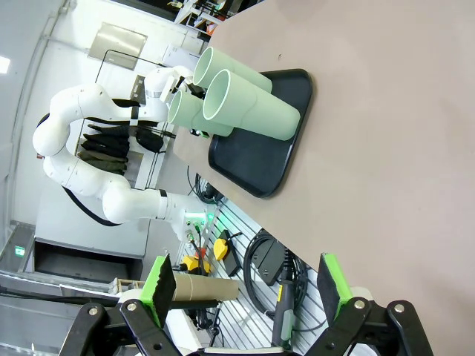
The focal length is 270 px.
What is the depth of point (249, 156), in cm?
59.3
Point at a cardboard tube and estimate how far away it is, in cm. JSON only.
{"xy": [194, 287], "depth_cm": 69.0}
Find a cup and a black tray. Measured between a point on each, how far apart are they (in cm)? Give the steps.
Cup: pixel (236, 103), depth ≈ 39.1 cm
Black tray: pixel (253, 159), depth ≈ 57.4 cm
Offset across the image ≈ 7.6 cm
Depth offset = 57.4 - 39.1 = 18.3 cm
Straight-line distance = sqrt(offset across the image^2 + depth offset^2) = sqrt(7.6^2 + 18.3^2) = 19.8 cm
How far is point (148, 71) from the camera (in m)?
3.80
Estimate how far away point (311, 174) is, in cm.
42.5
